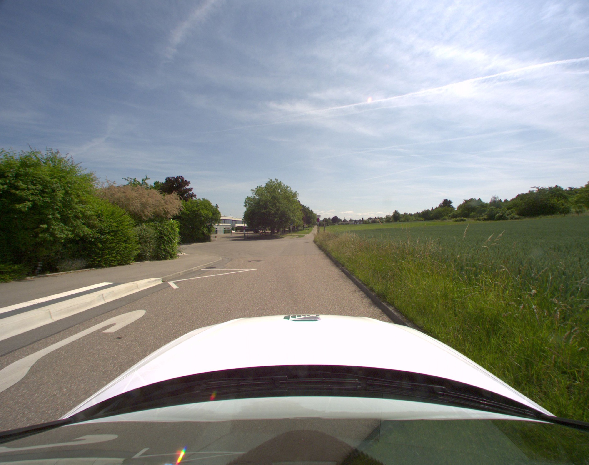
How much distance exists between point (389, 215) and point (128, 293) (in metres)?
6.61

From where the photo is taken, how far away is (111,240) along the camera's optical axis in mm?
8882

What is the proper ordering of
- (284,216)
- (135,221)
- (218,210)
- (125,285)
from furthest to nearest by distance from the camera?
(284,216)
(218,210)
(135,221)
(125,285)

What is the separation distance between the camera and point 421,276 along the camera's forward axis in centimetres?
412

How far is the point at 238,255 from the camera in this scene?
16.5m

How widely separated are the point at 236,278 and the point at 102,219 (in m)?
5.89

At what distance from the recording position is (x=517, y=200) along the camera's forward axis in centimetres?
7360

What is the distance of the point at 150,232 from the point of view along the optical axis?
11.3 metres

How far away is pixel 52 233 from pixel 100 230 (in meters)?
1.80

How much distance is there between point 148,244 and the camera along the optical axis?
36.4ft

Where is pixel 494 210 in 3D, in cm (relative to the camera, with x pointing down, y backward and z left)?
(-677, -7317, -6508)

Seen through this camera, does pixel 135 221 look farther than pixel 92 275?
Yes

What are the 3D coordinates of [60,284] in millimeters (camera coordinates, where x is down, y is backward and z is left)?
(1352, -5710, 6174)

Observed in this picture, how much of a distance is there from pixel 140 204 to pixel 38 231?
490 centimetres

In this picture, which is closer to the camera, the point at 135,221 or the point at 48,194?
the point at 48,194

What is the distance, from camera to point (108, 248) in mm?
8888

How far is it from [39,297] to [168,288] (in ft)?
7.67

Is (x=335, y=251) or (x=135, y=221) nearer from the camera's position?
(x=335, y=251)

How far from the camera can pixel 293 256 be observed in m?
14.1

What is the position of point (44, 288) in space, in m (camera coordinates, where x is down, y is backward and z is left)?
(1.36, -5.35, 6.17)

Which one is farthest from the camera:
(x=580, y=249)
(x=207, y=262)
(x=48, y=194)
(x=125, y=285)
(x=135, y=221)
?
(x=135, y=221)

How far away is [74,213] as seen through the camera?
7.02 m

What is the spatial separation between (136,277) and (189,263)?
3833 mm
